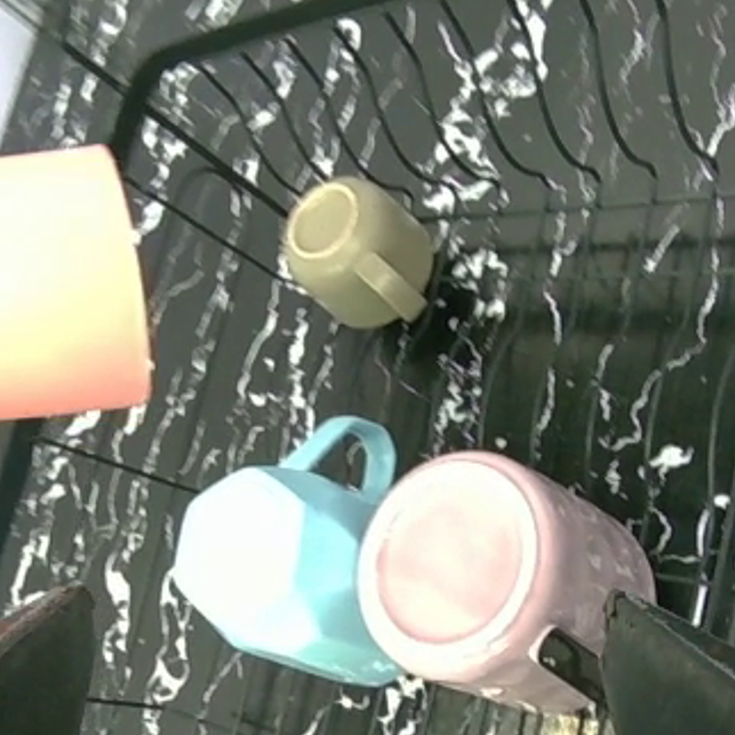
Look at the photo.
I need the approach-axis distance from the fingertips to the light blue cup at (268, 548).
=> about 0.117 m
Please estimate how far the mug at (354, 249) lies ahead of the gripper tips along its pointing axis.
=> about 0.282 m
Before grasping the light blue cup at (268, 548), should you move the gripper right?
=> no
